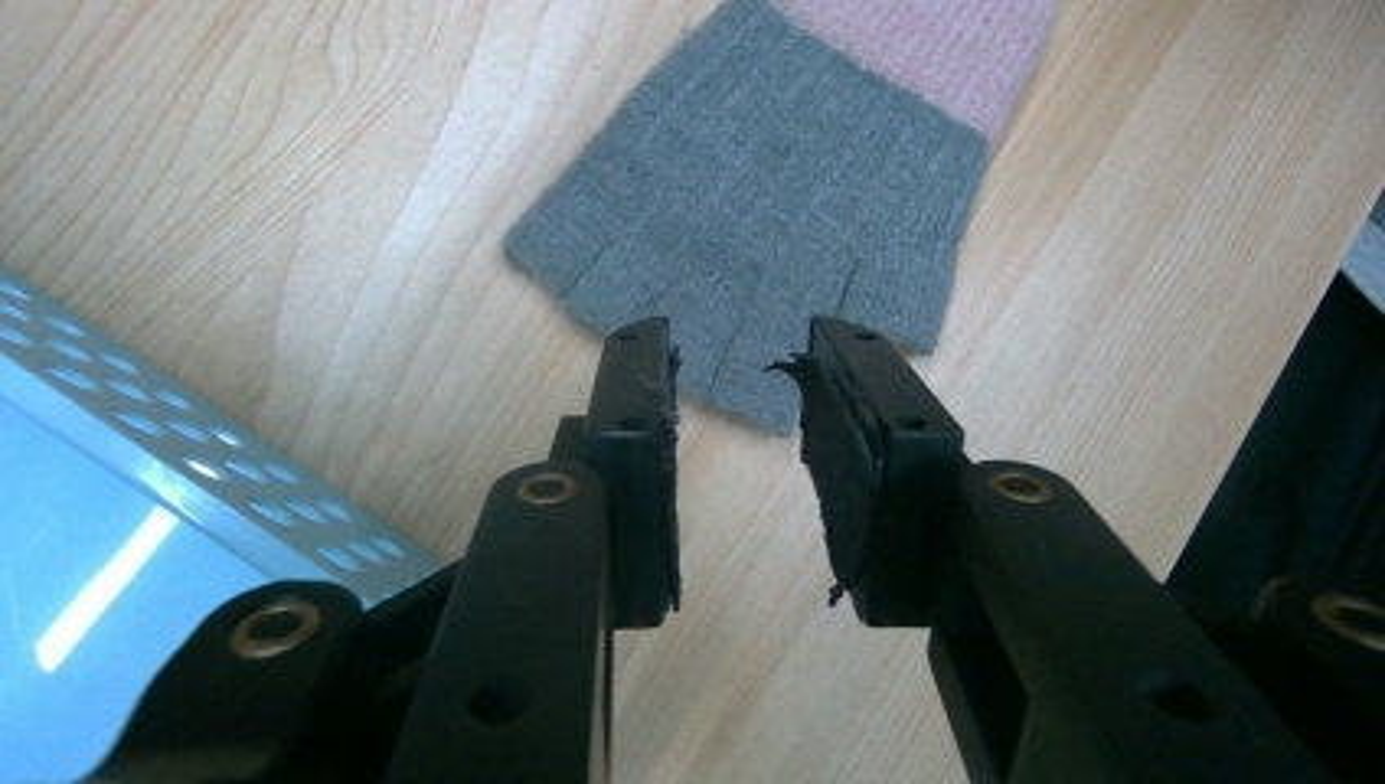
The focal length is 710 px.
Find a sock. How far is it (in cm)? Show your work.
Location: (756, 207)
Opposite edges: (684, 44), (948, 278)
Span in pixels = sqrt((948 - 684)^2 + (278 - 44)^2) = 353 px
Real span ≈ 10.1 cm
Distance from the camera = focal length * real span / span in pixels = 710 * 10.1 / 353 = 20.3 cm
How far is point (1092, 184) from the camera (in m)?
0.215
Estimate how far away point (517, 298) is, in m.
0.194
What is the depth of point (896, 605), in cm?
8.5
